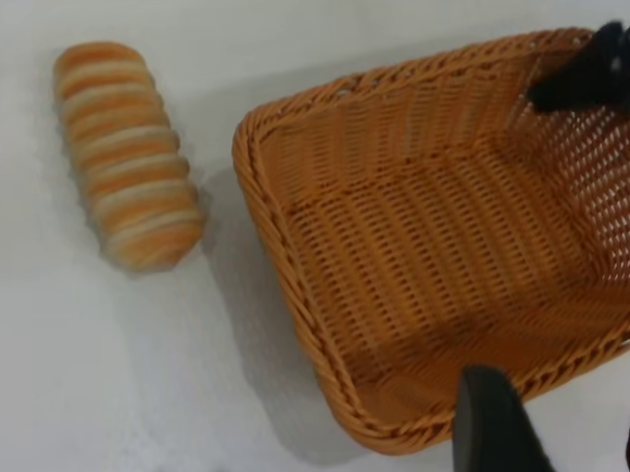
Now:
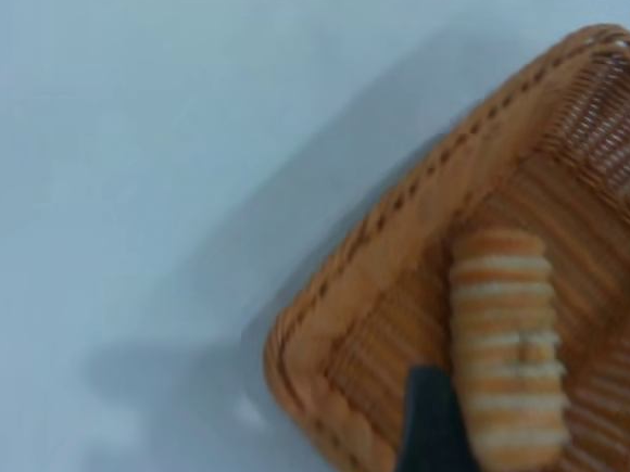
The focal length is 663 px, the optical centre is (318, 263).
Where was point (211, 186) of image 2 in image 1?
[245, 54]
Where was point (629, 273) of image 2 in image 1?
[581, 269]
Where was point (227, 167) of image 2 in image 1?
[265, 47]
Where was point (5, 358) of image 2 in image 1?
[8, 100]
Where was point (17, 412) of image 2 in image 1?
out of view
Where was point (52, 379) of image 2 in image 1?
[41, 134]
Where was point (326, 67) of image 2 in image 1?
[375, 15]
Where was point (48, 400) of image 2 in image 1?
[28, 149]
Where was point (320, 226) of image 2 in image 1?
hidden
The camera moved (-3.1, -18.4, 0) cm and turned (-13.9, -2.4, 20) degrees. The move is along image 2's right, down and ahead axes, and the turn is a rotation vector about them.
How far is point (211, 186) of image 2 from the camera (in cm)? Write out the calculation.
In image 1: (245, 54)
Lens distortion: small
With the camera's turn undone = (245, 54) rotated by (13.9, 2.4, -20) degrees = (163, -97)
Parallax in y = -97 − 186 = -283 px
Pixels from centre = -97 − 263 = -360 px
Depth = (focal length × move down − pixels from centre × move ahead) ÷ parallax = (663 × (-18.4) − (-360) × 0) ÷ (-283) = (-12199.2 − 0) ÷ (-283) = -12199.2 ÷ (-283) = 43.1 cm
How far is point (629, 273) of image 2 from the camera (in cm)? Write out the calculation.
In image 1: (581, 269)
Lens distortion: small
With the camera's turn undone = (581, 269) rotated by (13.9, 2.4, -20) degrees = (582, 4)
Parallax in y = 4 − 273 = -269 px
Pixels from centre = 4 − 263 = -259 px
Depth = (focal length × move down − pixels from centre × move ahead) ÷ parallax = (663 × (-18.4) − (-259) × 0) ÷ (-269) = (-12199.2 − 0) ÷ (-269) = -12199.2 ÷ (-269) = 45.4 cm
